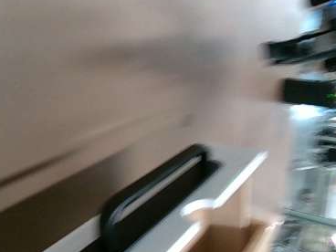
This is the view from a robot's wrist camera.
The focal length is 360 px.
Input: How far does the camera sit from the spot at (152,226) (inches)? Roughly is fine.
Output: approximately 11 in
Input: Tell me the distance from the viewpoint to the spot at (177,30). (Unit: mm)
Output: approximately 580 mm
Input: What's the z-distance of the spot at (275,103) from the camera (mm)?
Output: approximately 1223 mm
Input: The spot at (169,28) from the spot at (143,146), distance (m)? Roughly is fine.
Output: approximately 0.19 m
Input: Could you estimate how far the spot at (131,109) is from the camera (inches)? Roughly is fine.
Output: approximately 20 in
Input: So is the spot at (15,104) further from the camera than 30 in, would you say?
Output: nope
